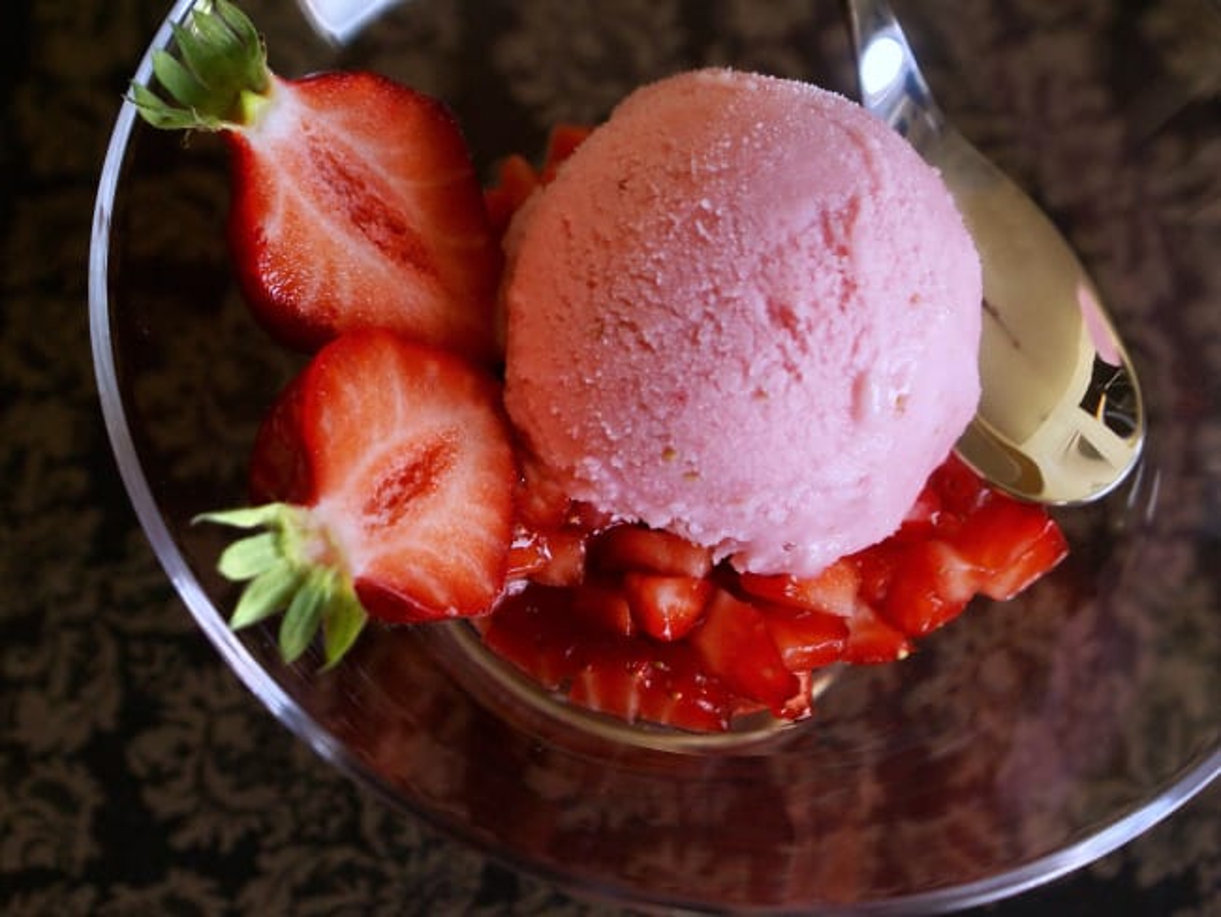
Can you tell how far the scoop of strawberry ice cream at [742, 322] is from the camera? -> The camera is 22.7cm from the scoop of strawberry ice cream at [742, 322].
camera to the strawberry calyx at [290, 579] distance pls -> Close to 21.3cm.
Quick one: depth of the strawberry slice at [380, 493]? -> That's 22.0cm.
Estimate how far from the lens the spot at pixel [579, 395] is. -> The camera is 23.3cm from the spot at pixel [579, 395].
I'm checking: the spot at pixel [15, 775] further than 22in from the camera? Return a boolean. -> False
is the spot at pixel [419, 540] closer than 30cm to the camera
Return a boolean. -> True
